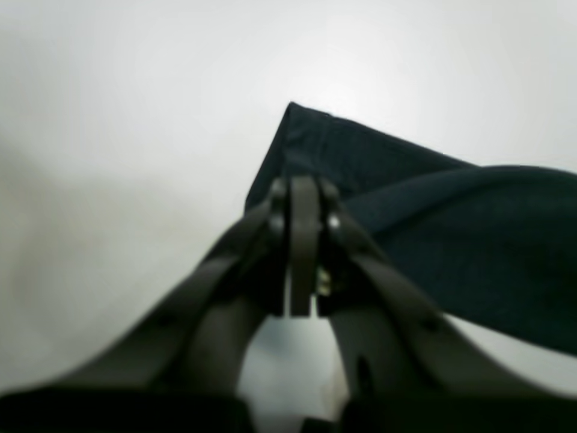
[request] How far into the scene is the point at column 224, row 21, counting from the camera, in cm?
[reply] Close to 18.5 cm.
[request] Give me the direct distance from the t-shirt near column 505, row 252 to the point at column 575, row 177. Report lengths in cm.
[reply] Close to 5.5 cm.
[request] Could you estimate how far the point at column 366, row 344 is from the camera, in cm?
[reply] Estimated at 7.4 cm.
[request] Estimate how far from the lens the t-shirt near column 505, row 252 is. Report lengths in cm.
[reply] Estimated at 16.6 cm.
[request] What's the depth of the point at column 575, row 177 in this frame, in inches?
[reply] It's 6.6 in away.
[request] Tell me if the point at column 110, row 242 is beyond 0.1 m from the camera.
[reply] Yep.
